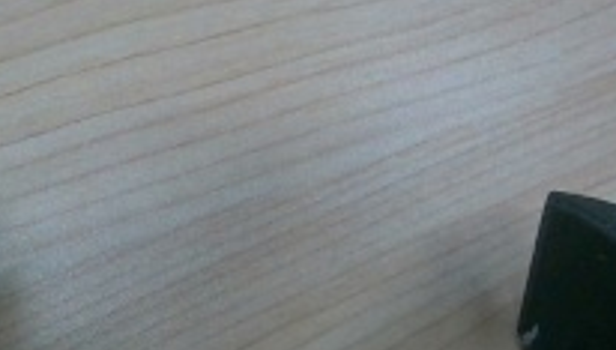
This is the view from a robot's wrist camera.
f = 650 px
Input: What's the distance from my viewpoint to the point at (55, 58) in mm?
Output: 118
Input: What's the camera depth reading for the point at (216, 88) in mm?
Output: 120
Input: What is the distance between the camera and the point at (91, 169) in mm?
Output: 108
Input: camera to the point at (7, 169) distance pls
Report lengths in mm.
Output: 106
Input: What is the distance between the camera and the point at (306, 270) in mm?
Output: 107
Input: Work out how far the point at (530, 180) is from the camera's viewpoint. Report lengths in mm.
Output: 122
Input: Depth to the point at (438, 222), please. Report lengths in mm.
Output: 115
